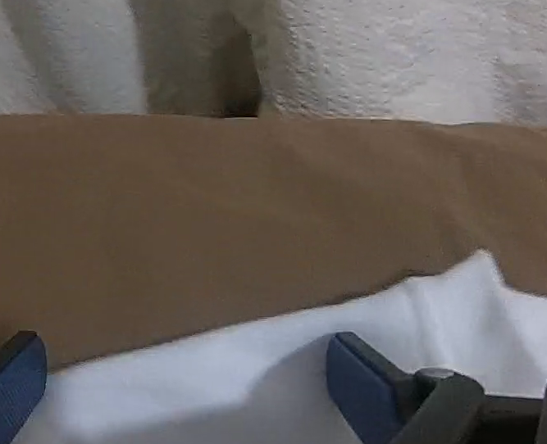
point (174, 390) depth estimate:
14.9 cm
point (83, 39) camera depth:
41.3 cm
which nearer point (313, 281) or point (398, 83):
point (313, 281)
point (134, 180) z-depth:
21.0 cm
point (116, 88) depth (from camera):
43.4 cm
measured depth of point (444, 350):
15.4 cm
